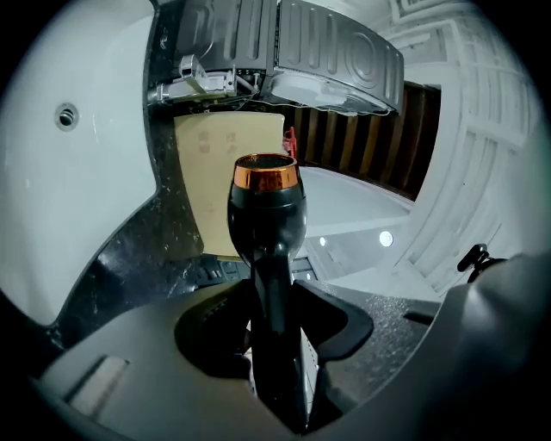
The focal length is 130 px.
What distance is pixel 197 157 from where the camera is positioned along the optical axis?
0.306 metres

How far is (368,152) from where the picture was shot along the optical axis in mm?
1321

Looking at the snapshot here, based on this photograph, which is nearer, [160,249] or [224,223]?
[160,249]

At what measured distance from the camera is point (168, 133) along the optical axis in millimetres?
234

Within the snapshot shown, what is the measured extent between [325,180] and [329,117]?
2.972ft

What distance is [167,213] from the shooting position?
25.6 cm

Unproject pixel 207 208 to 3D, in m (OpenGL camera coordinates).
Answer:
(-0.220, 0.034, -0.391)

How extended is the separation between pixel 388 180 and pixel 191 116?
6.524 feet

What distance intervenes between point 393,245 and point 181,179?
6.761 feet

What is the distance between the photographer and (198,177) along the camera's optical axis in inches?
13.17

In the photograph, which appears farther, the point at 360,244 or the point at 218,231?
the point at 360,244

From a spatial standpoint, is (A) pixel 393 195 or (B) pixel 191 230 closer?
(B) pixel 191 230

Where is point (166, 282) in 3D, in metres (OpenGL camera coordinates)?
(-0.235, -0.138, -0.216)

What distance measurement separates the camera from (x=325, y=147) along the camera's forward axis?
1688 mm

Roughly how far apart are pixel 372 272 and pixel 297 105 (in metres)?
2.103

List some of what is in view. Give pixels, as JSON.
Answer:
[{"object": "hair dryer", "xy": [268, 216]}]

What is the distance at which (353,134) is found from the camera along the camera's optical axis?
4.553 ft

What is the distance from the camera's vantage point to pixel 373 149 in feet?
4.271
